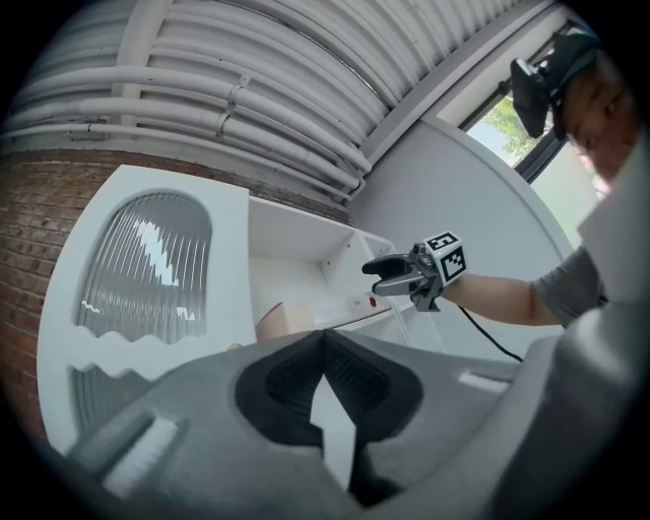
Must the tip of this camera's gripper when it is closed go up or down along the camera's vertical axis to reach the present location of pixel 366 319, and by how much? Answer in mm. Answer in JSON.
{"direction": "down", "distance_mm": 94}

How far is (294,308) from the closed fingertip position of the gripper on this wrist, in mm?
155

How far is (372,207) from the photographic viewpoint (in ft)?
4.16

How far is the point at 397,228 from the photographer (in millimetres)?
1088

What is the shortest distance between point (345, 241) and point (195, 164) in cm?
96.4

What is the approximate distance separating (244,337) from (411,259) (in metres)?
0.33

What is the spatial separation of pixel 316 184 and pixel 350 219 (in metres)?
0.51

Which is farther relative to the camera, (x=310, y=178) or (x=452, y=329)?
(x=310, y=178)

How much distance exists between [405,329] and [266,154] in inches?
42.91

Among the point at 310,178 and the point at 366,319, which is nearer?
the point at 366,319

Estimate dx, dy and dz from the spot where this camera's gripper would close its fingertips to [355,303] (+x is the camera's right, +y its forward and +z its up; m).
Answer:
(0.065, 0.225, -0.054)

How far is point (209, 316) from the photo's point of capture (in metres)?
0.15

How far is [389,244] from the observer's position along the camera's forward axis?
725mm

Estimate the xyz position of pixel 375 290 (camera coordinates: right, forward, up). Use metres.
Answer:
(0.090, 0.257, -0.061)

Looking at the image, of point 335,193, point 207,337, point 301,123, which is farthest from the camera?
point 335,193

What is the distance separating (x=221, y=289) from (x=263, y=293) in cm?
31.7

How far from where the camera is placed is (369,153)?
3.696 feet

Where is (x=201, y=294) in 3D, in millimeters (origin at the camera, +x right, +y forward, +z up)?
(-153, 159, -48)

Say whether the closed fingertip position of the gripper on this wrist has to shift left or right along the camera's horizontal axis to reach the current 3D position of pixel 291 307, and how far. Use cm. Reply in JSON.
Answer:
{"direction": "left", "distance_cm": 6.2}

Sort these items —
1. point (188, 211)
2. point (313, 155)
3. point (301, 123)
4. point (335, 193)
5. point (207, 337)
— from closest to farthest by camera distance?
point (207, 337) < point (188, 211) < point (301, 123) < point (313, 155) < point (335, 193)

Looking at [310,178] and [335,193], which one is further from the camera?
[335,193]

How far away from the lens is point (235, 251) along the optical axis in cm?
21.8

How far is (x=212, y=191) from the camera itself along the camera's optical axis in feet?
0.81

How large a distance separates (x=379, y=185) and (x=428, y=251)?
1.16m

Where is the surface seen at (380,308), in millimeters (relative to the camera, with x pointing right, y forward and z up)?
(151, 382, -139)

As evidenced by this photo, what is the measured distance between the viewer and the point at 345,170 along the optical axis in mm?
1201

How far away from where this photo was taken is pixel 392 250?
2.436ft
